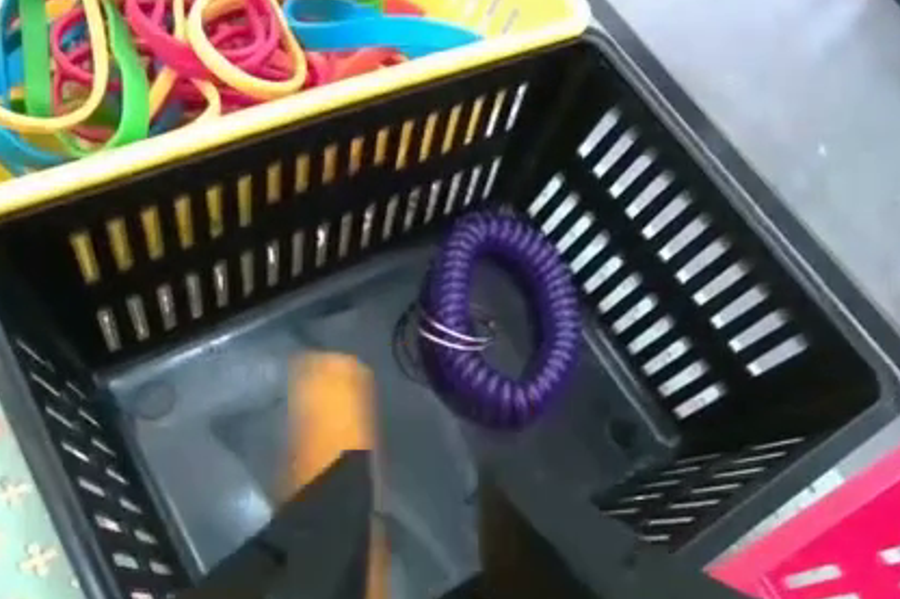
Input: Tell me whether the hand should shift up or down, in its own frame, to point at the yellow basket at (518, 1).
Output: up
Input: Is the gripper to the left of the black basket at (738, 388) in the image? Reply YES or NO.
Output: YES
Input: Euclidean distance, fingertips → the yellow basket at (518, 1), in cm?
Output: approximately 13.3 centimeters
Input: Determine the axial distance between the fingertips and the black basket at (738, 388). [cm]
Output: approximately 6.0 centimeters
